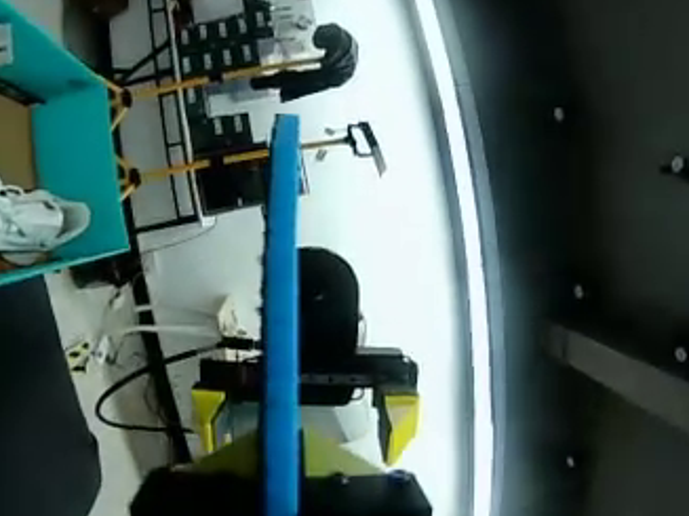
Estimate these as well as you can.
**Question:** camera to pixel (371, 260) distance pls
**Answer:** About 323.6 centimetres.

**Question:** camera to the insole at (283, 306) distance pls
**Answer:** About 8.8 centimetres.

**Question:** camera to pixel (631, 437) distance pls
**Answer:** About 258.2 centimetres.

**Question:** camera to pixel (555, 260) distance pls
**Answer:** About 321.3 centimetres.

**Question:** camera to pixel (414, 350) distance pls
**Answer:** About 334.8 centimetres.

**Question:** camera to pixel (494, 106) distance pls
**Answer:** About 304.3 centimetres.

